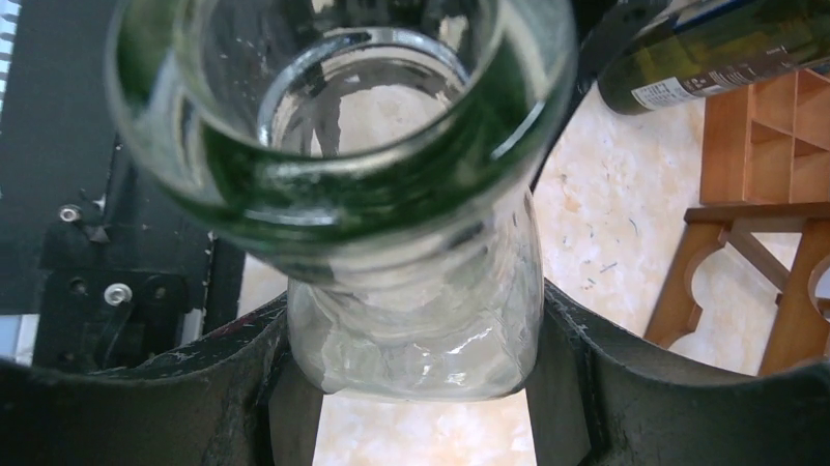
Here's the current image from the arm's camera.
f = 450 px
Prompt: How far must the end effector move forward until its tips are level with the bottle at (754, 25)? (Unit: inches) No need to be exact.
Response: That'd be 9 in.

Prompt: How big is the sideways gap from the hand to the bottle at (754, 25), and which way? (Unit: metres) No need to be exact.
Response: Estimate: 0.22 m right.

